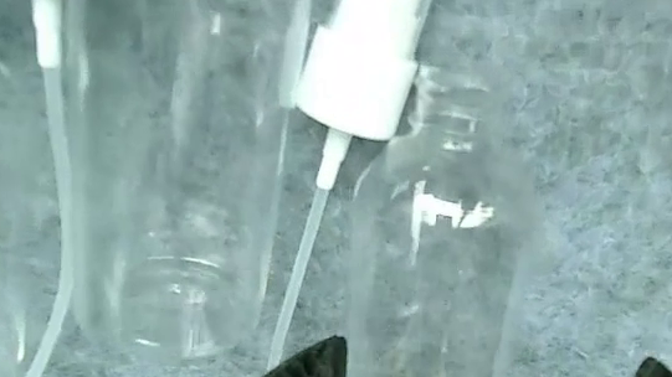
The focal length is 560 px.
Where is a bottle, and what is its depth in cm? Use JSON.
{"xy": [186, 52], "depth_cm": 12.6}
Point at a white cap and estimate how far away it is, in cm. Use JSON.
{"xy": [360, 67], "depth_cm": 11.0}
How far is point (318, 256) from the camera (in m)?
0.149
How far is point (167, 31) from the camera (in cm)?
12.4
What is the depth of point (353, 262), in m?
0.150
